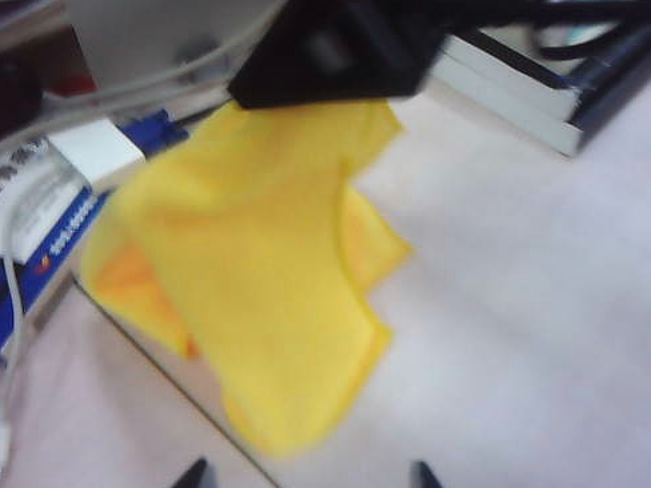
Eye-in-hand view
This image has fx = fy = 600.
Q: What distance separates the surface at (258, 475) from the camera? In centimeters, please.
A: Approx. 32.6 cm.
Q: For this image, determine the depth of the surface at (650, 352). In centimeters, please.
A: Approx. 36.6 cm.
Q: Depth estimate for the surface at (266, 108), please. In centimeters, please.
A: Approx. 23.5 cm.
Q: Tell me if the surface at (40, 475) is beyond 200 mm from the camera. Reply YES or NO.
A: YES.
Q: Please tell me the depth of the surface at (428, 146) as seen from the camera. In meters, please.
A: Approx. 0.470 m.
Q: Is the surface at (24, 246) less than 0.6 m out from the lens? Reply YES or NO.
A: YES.
